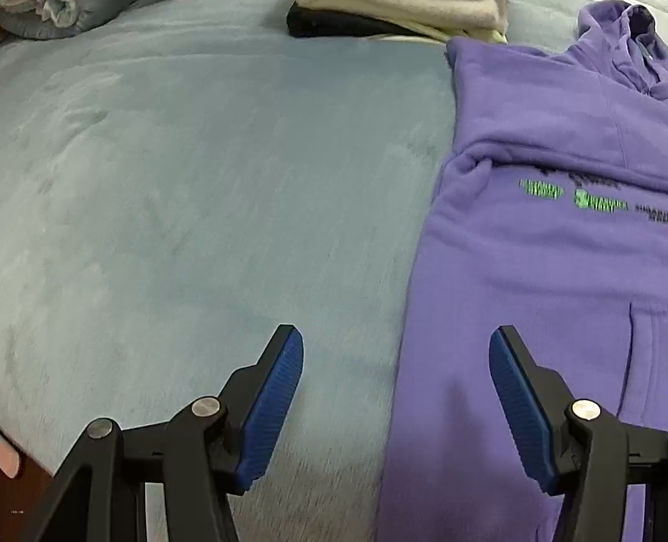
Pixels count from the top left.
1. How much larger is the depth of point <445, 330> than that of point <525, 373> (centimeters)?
9.8 cm
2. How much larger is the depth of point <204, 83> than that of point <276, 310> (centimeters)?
13.8 cm
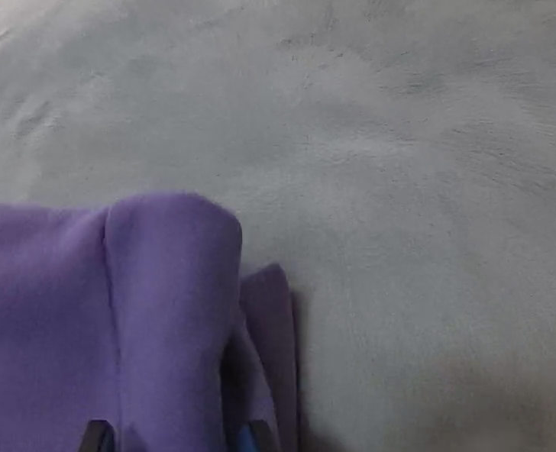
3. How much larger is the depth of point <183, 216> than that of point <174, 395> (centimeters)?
2.8 cm
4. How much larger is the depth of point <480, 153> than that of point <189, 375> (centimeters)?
8.3 cm
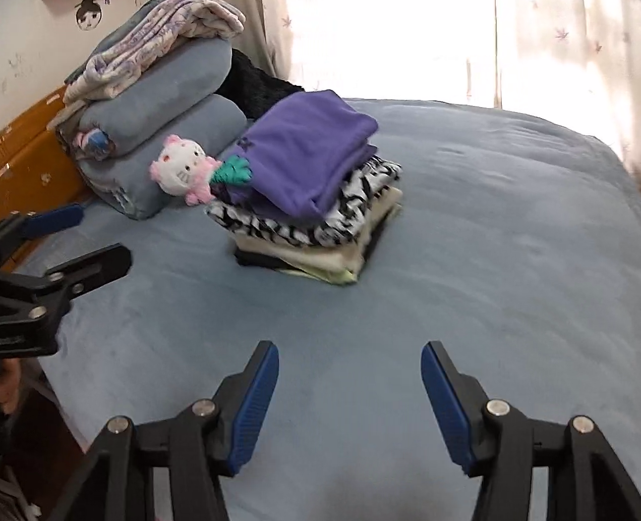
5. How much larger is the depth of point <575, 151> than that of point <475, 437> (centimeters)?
66.3 cm
